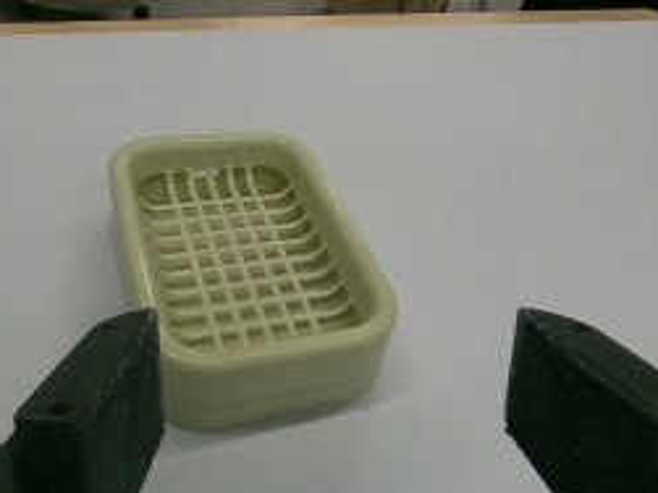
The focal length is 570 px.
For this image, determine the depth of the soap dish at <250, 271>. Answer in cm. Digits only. 21.7
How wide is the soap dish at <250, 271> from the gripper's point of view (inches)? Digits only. 3.4
